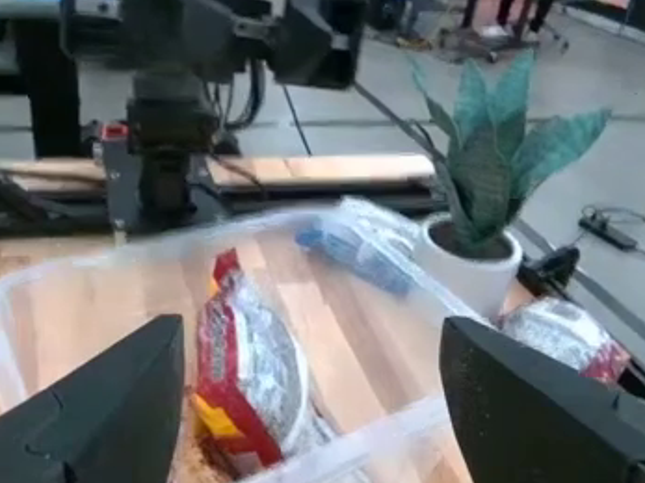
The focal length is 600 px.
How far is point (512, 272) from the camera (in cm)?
55.9
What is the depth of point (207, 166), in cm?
80.8
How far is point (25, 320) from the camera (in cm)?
36.0
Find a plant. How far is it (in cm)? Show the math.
Location: (500, 158)
Opposite edges: (434, 162), (587, 147)
Apparent span = sqrt((587 - 434)**2 + (162 - 147)**2) = 154 px
True span ~ 12.6 cm
Distance = focal length * true span / apparent span = 600 * 12.6 / 154 = 49.1 cm
